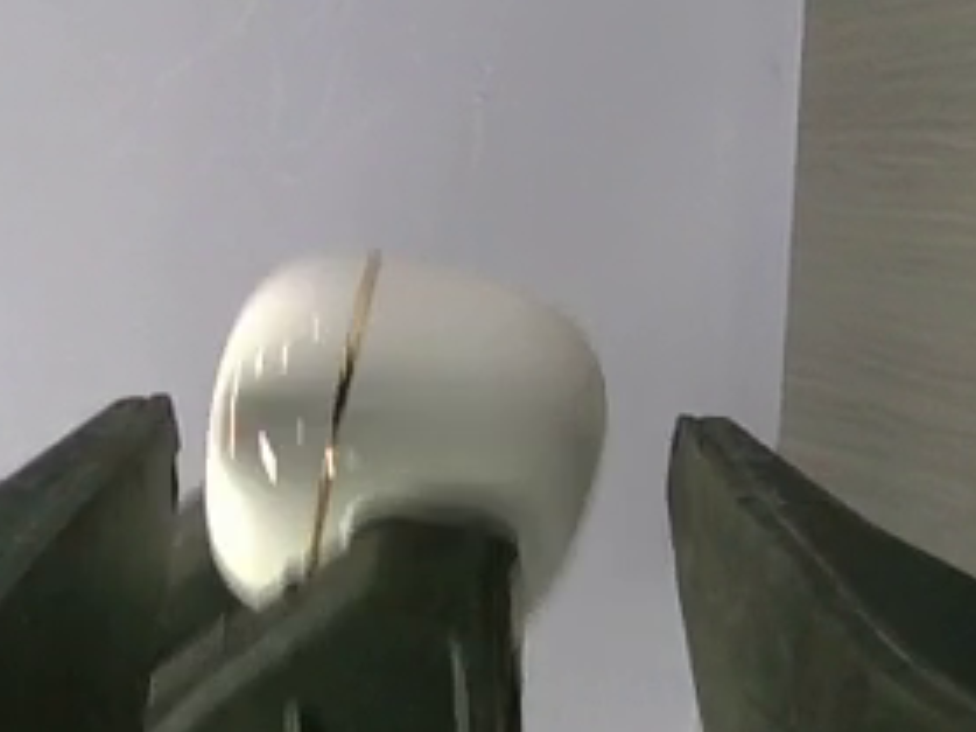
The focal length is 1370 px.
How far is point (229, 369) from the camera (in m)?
0.151
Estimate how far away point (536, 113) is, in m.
0.819
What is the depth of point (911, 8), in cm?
67.5
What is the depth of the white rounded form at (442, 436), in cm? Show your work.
True size ≈ 4.3 cm
Opposite edges: (211, 425), (602, 445)
Size in the image = sqrt((602 - 211)^2 + (445 - 425)^2) = 392 px
Distance from the camera = focal length * true size / size in the image = 1370 * 4.3 / 392 = 15.0 cm
